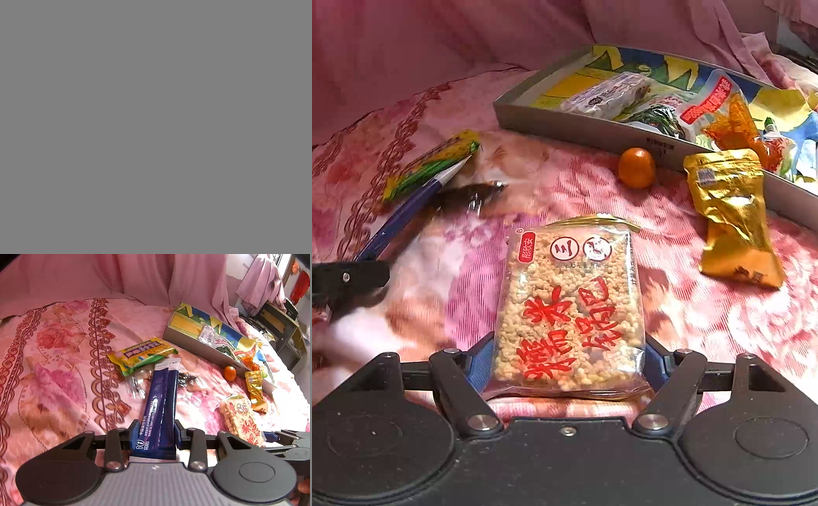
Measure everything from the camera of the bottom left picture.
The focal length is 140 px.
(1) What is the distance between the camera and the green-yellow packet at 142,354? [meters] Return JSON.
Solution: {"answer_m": 0.230}
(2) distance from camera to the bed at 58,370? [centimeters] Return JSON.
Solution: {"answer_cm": 16.9}
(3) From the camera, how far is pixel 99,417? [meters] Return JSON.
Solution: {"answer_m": 0.156}
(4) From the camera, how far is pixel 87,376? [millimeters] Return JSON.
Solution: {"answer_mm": 181}
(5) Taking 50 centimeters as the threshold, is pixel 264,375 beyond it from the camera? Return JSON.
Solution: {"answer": false}
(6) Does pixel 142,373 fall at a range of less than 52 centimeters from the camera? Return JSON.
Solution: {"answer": true}
